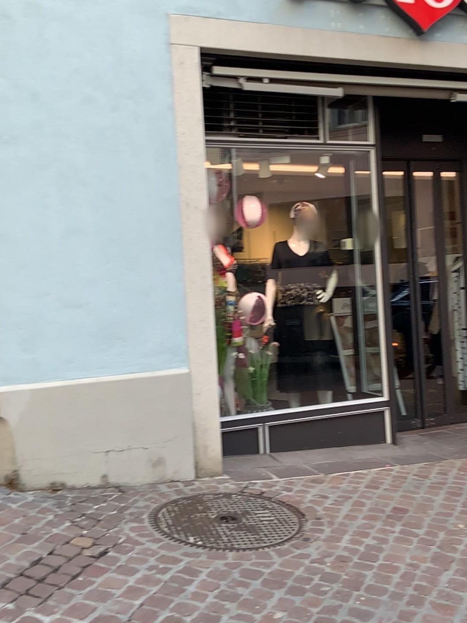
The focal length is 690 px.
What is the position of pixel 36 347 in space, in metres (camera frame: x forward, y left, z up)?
(3.70, 1.04, -0.19)

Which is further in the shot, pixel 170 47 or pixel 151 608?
pixel 170 47

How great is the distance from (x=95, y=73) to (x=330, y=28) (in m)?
1.53

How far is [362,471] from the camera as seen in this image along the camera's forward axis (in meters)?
4.13

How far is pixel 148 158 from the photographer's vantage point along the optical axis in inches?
153

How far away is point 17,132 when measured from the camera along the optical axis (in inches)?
143

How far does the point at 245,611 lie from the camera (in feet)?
8.16

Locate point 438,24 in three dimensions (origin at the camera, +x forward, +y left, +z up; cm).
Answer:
(461, -139, 194)

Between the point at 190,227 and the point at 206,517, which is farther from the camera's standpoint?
the point at 190,227

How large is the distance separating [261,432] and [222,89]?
224 cm

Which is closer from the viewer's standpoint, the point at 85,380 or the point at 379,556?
the point at 379,556

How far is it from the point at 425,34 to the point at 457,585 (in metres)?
3.49

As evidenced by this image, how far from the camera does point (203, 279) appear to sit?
4.02 meters

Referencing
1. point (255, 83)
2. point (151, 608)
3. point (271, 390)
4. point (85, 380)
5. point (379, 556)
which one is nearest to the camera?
point (151, 608)

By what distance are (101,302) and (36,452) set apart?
0.85 metres

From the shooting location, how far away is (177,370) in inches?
156

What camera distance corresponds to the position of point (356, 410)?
4.90 metres

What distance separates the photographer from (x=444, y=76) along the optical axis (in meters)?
4.58

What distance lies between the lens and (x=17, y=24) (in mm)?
3627

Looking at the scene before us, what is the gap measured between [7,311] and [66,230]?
526 mm

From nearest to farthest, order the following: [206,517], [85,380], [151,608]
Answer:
[151,608], [206,517], [85,380]

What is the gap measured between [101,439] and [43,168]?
148 cm

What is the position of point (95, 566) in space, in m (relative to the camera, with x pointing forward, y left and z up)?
(2.80, 0.55, -1.01)
